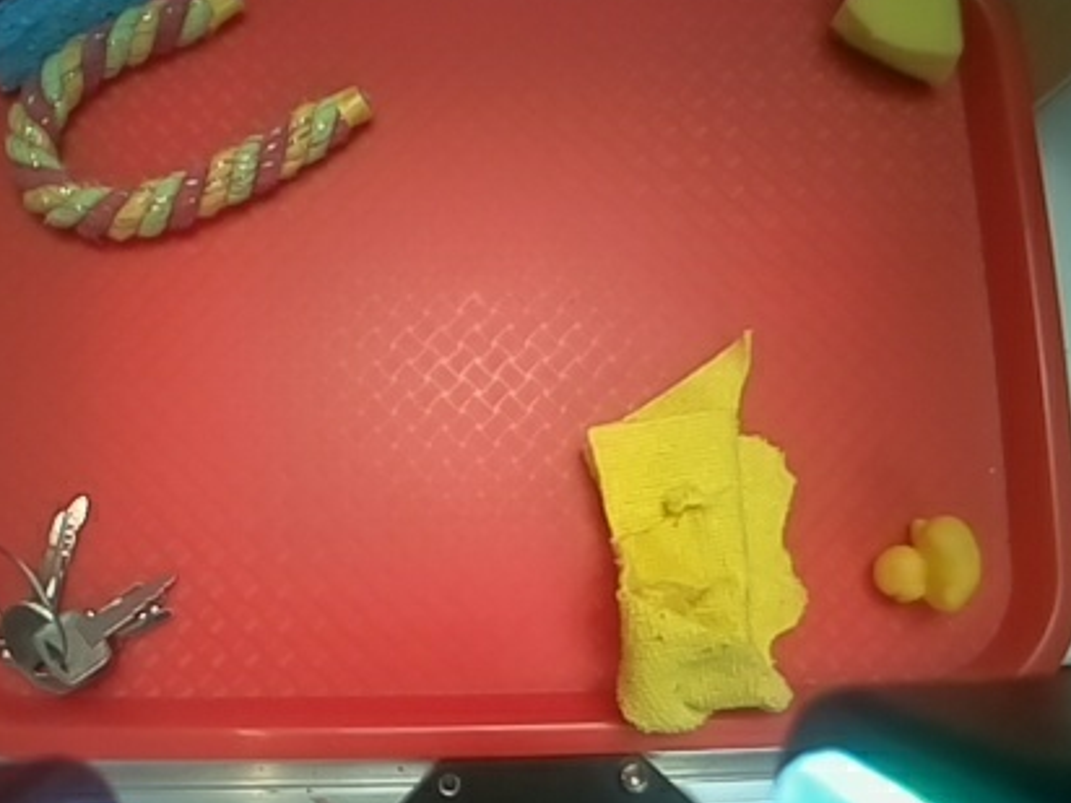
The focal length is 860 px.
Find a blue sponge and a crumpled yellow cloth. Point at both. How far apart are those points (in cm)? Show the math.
Blue sponge: at (61, 1), depth ≈ 29.3 cm
Crumpled yellow cloth: at (700, 557), depth ≈ 28.0 cm
Gap in the image plane ≈ 29.7 cm
Depth gap = 29.3 - 28.0 = 1.3 cm
Distance = sqrt(gap in the image plane^2 + depth gap^2) = sqrt(29.7^2 + 1.3^2) = 29.7 cm
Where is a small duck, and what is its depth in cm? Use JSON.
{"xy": [931, 567], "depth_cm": 28.7}
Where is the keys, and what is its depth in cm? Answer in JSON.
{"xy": [61, 619], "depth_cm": 28.4}
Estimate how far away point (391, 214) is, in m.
0.305
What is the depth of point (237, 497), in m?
0.295
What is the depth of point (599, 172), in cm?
30.7
